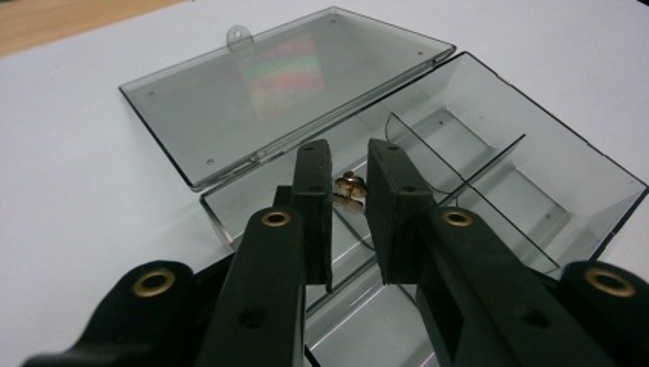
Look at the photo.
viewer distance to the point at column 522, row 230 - 19.7cm
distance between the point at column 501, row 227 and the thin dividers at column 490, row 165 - 4.0cm
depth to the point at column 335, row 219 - 18.4cm
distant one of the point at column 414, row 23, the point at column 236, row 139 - The point at column 414, row 23
